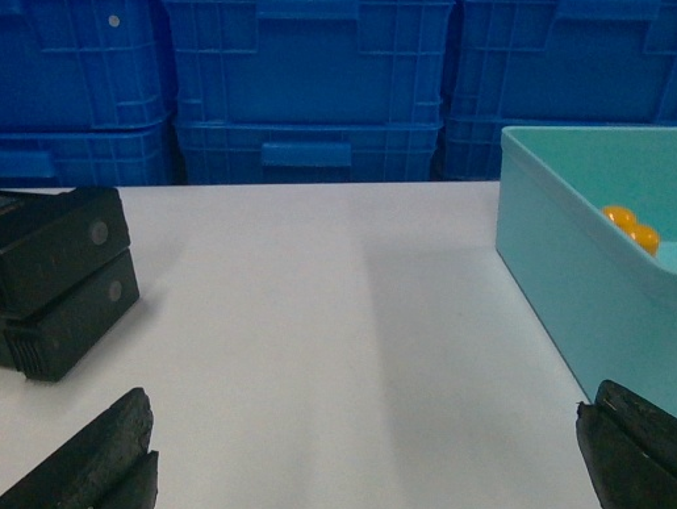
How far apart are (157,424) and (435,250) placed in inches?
10.57

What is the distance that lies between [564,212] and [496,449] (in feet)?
0.46

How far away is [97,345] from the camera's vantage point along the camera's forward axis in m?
0.33

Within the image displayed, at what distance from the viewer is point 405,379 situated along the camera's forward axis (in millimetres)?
306

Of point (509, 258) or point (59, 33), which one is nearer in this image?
point (509, 258)

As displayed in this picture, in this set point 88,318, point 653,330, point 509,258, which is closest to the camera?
point 653,330

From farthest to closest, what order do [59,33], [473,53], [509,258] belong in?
[473,53] > [59,33] > [509,258]

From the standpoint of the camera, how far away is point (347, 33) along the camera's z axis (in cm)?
55.7

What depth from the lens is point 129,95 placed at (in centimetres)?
54.3

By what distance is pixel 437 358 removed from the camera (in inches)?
12.72

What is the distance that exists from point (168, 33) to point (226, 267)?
31.3cm

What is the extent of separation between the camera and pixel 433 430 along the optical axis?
27.0cm

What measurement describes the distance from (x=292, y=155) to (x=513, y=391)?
392 millimetres

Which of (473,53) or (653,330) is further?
(473,53)

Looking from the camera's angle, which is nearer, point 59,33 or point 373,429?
point 373,429

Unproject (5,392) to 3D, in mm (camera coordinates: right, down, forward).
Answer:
(-186, 78, 289)

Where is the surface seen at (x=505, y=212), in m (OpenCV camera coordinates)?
(0.131, -0.033, 0.421)

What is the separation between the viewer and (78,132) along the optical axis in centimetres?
56.1

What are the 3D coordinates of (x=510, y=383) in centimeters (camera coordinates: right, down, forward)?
(9.9, 7.5, 30.4)

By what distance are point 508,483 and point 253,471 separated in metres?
0.12

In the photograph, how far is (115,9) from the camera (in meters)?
0.50

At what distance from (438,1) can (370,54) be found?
0.277ft

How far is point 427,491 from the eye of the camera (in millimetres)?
238
